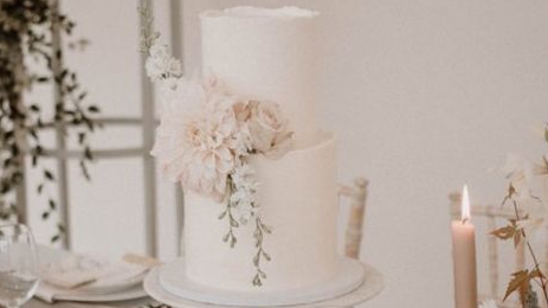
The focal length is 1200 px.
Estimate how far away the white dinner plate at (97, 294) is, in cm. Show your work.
Opposite edges: (34, 294), (145, 292)
Real size ≈ 20.4 cm
Apparent size = √((145 - 34)² + (294 - 292)²) = 111 px
Depth = focal length × real size / apparent size = 1200 × 20.4 / 111 = 220.5 cm
